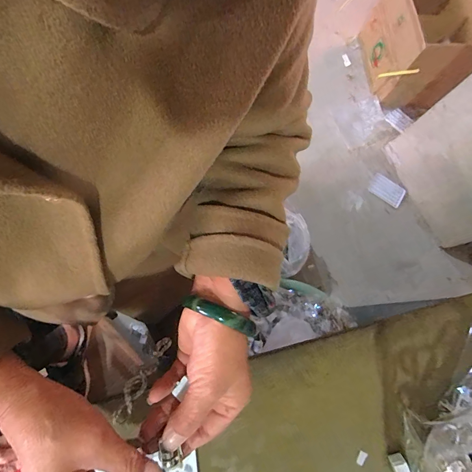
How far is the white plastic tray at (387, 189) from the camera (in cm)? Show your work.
Edges: (370, 180), (403, 201)
Actual size ~ 15.0 cm
Size in the image = sqrt((403 - 370)**2 + (201 - 180)**2) = 39 px
Focal length ~ 310 px
Depth = focal length * actual size / size in the image = 310 * 15.0 / 39 = 119.2 cm
